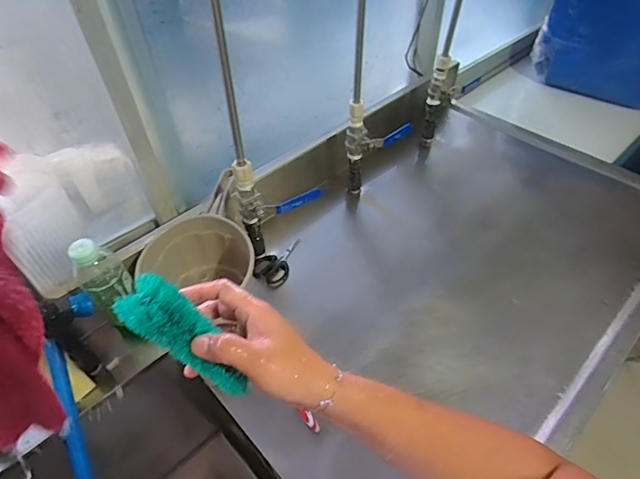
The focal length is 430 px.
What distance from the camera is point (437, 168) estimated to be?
100.8 cm

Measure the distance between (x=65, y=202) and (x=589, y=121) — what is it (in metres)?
1.314

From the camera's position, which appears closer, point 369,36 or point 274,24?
point 369,36

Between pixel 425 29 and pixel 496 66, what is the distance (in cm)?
45.0

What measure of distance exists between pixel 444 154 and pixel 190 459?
33.06 inches

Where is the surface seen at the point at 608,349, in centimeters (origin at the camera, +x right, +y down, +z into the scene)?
(41.9, 16.0, 62.7)

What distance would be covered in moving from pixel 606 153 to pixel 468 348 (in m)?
0.974

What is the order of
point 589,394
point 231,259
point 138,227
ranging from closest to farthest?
point 589,394 < point 231,259 < point 138,227

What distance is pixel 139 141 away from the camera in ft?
2.185

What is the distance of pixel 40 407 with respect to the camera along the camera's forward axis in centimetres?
31.0

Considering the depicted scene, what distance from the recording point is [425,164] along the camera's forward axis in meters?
1.015

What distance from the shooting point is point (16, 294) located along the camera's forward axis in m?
0.268

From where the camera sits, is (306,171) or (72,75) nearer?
(72,75)

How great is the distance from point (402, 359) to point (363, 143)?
37.9 centimetres

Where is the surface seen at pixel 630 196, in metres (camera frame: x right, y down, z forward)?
(0.630, -0.086, 0.874)

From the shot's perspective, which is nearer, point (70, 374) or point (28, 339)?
point (28, 339)

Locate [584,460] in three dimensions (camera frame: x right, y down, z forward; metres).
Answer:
(1.071, 0.895, 1.743)

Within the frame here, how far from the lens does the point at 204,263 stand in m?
0.739

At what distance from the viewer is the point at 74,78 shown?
23.68 inches

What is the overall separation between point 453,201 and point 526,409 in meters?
0.522

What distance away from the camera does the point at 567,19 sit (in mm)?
1093

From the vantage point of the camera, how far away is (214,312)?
38.4 centimetres

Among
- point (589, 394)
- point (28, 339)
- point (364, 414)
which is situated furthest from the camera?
point (589, 394)
